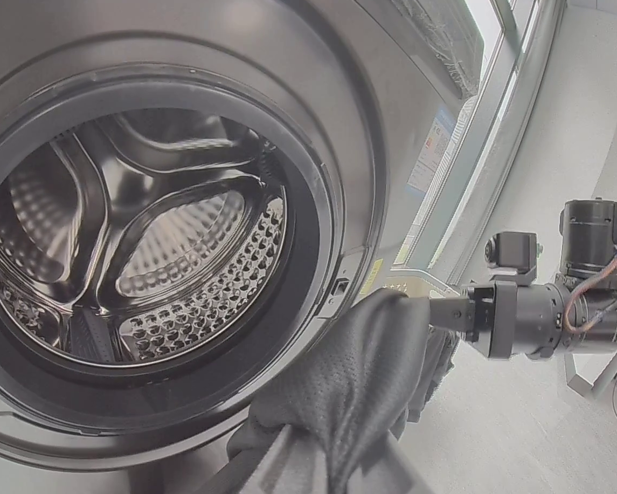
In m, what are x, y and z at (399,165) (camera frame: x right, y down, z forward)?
(0.097, -0.088, 0.287)

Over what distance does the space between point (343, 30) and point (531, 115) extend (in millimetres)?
2402

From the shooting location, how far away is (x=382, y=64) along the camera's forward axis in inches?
7.95

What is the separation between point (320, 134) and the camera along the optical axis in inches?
8.48

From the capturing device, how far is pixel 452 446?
673mm

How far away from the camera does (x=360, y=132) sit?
236mm

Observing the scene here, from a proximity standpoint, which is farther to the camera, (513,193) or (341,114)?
(513,193)

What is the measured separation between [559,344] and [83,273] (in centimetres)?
61.8

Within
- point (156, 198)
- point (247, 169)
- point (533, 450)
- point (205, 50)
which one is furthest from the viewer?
point (533, 450)

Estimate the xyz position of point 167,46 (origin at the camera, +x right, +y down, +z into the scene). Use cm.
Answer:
(-7.7, -10.7, 12.3)

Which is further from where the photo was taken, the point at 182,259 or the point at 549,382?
the point at 549,382

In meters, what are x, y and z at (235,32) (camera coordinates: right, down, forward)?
(-0.045, -0.126, 0.138)

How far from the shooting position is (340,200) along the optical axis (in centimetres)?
27.1

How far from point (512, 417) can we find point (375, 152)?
122.9cm

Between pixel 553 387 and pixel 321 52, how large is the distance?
1888mm

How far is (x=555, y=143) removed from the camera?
156.2cm

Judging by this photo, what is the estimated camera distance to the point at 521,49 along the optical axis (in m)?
1.447

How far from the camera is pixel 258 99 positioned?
16.6cm

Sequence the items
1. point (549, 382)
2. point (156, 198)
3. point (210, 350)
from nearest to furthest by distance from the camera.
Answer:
1. point (210, 350)
2. point (156, 198)
3. point (549, 382)

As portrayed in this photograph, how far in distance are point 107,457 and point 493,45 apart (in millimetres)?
2537

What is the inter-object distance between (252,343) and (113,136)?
342mm

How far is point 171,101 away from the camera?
0.135 meters

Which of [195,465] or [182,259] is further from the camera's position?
[182,259]
